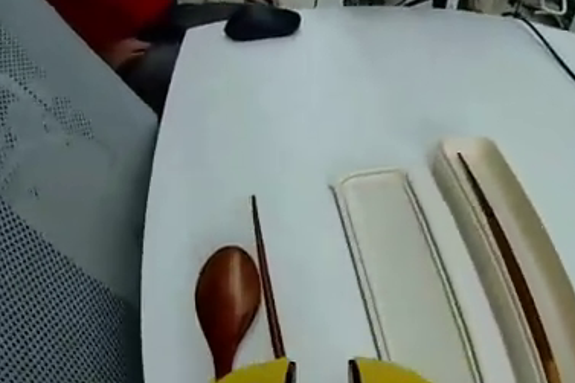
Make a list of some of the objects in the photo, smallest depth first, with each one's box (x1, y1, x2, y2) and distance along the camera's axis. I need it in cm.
- brown wooden spoon: [195, 246, 261, 380]; 18.0 cm
- black computer mouse: [224, 5, 300, 41]; 35.0 cm

